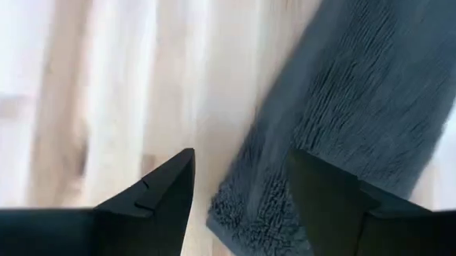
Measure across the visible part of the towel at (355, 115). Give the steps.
Actual size: about 16.1 cm
Opposite edges: (279, 75), (430, 155)
Size in the image = sqrt((430 - 279)^2 + (155 - 75)^2) = 171 px
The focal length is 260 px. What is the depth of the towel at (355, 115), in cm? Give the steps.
Depth = focal length * actual size / size in the image = 260 * 16.1 / 171 = 24.5 cm
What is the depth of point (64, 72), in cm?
21.7
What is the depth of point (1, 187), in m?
0.204
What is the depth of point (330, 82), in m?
0.231
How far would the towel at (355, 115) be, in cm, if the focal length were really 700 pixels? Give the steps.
Depth = focal length * actual size / size in the image = 700 * 16.1 / 171 = 65.9 cm
